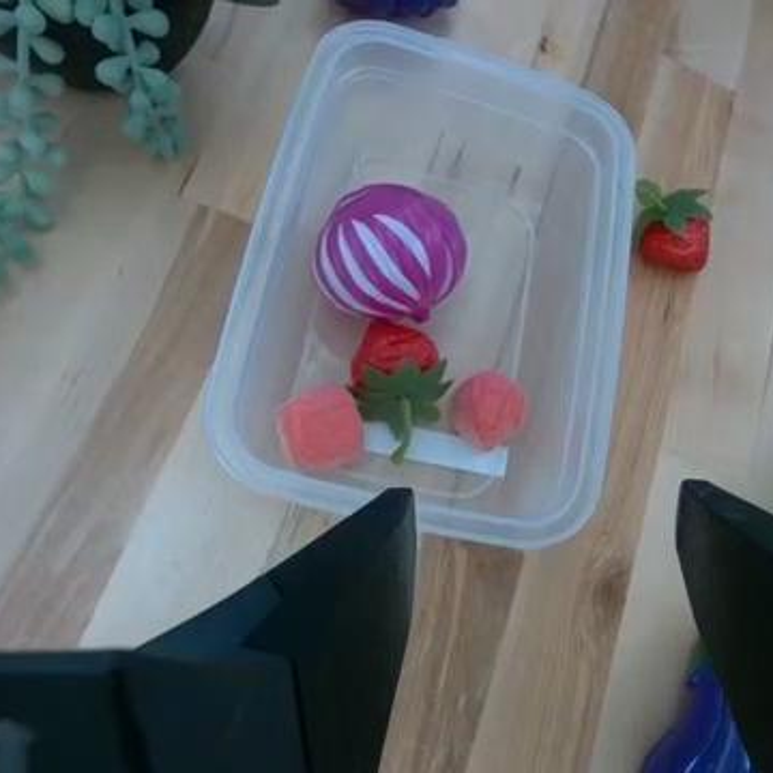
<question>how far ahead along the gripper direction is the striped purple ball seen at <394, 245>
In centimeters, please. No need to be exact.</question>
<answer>13</answer>
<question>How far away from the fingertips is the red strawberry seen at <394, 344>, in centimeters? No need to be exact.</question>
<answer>14</answer>
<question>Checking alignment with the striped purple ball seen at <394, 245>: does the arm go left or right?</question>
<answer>left</answer>
